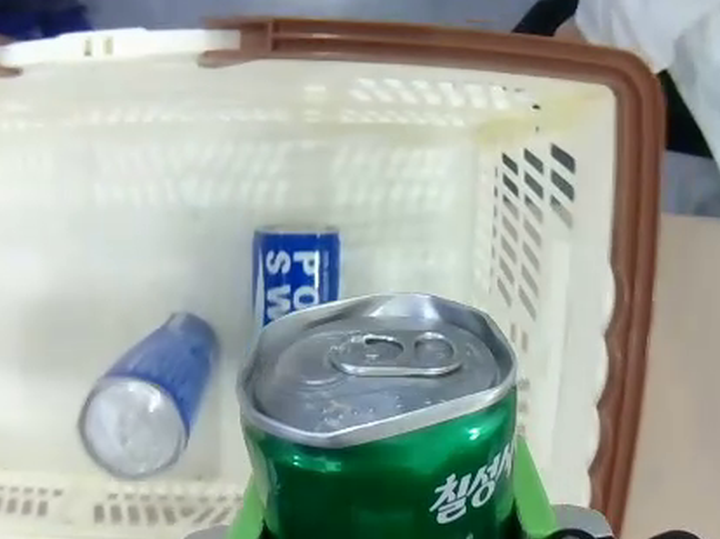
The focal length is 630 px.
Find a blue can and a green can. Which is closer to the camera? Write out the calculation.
Blue can: pixel (296, 277), depth ≈ 35.2 cm
Green can: pixel (383, 499), depth ≈ 10.3 cm
Compare the depths: 10.3 < 35.2
Closer to the camera: green can
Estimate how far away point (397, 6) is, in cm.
112.8
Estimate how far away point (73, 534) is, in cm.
33.1
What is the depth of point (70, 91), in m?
0.245
